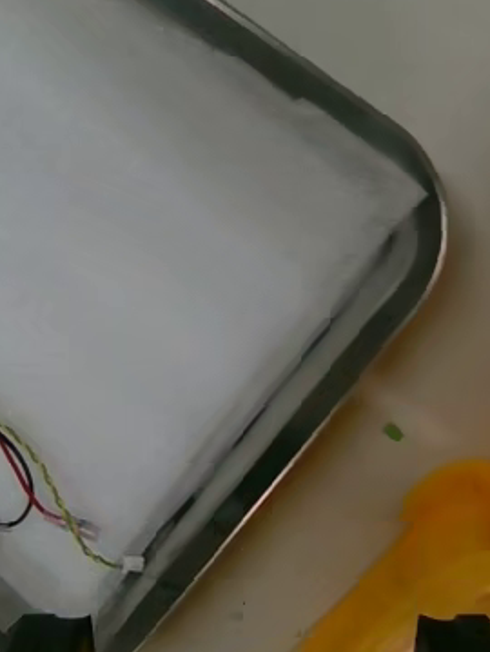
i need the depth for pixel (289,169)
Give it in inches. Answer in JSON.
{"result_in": 9.4}
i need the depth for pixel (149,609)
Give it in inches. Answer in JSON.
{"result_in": 10.9}
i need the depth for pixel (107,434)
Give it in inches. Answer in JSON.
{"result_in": 11.2}
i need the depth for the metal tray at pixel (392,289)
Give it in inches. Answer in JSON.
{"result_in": 8.5}
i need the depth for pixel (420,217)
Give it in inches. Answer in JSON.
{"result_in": 8.1}
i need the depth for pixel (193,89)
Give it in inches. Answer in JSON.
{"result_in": 9.2}
